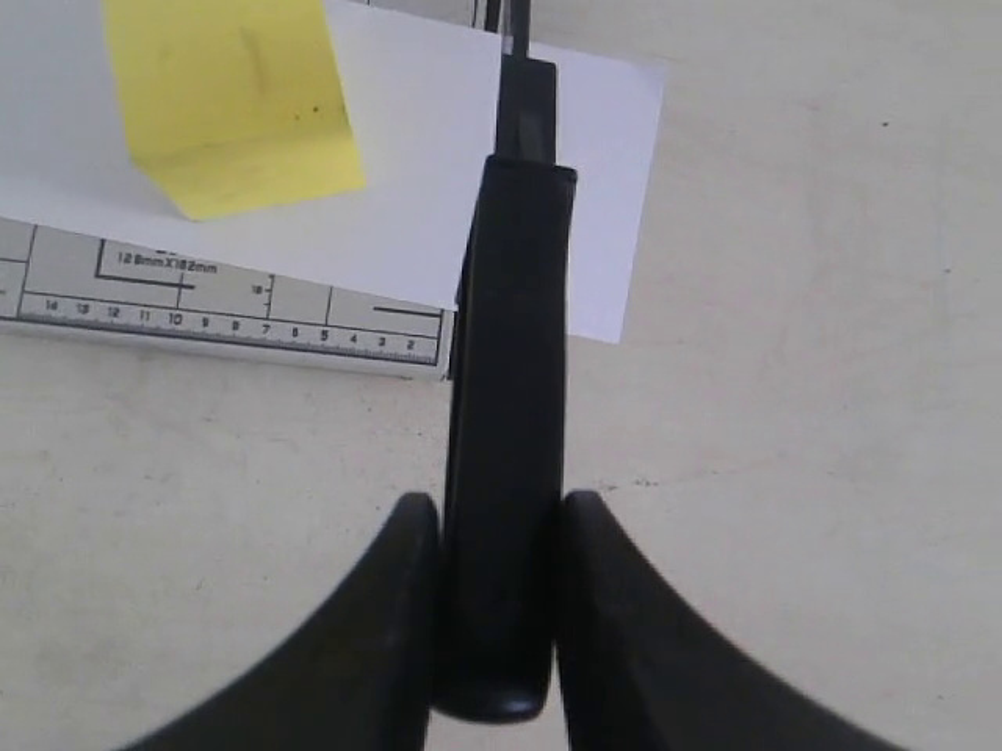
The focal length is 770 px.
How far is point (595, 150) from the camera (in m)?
0.31
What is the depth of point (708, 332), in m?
0.31
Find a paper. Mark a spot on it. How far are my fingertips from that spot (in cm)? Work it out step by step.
Where the fingertips would meet: at (495, 547), depth ≈ 12.0 cm
Paper: at (230, 100), depth ≈ 20.8 cm
Ahead = object depth − fingertip depth = 20.8 − 12.0 = 8.8 cm
Right of the fingertips ≈ -7.1 cm
Down from the fingertips ≈ -9.7 cm
Straight-line distance = √(ahead² + right² + down²) = √(8.8² + (-7.1)² + (-9.7)²) = 14.9 cm
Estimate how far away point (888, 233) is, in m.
0.32
